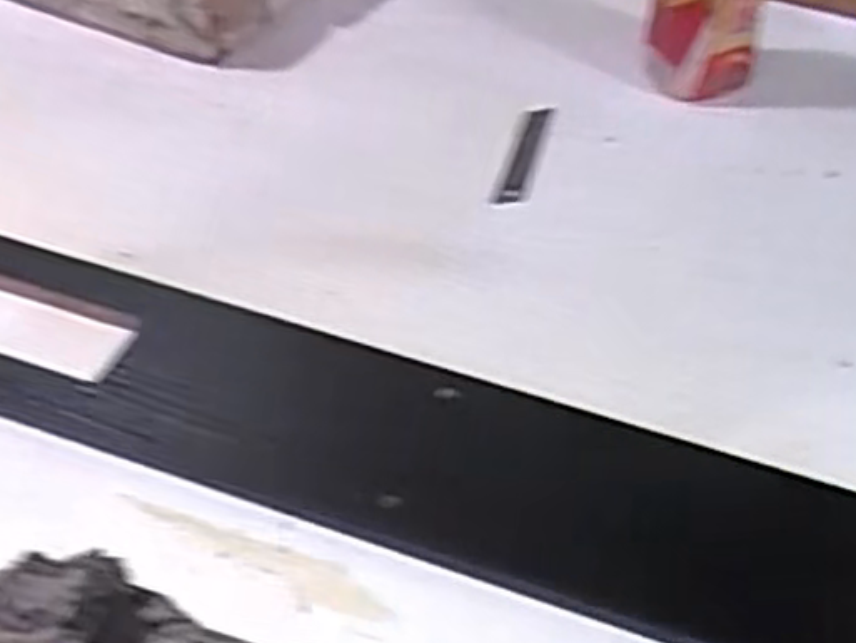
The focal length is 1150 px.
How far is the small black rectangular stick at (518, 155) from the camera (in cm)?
69.4
